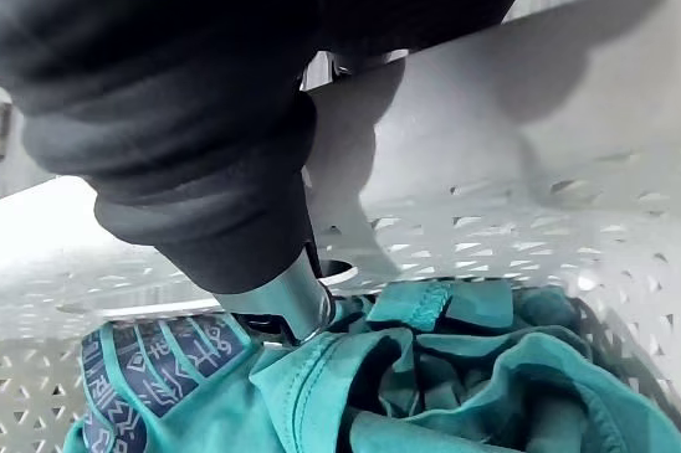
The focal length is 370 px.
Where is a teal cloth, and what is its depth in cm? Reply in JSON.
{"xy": [402, 433], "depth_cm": 9.7}
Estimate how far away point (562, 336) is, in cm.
10.8
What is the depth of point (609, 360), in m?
0.128
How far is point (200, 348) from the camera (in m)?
0.174
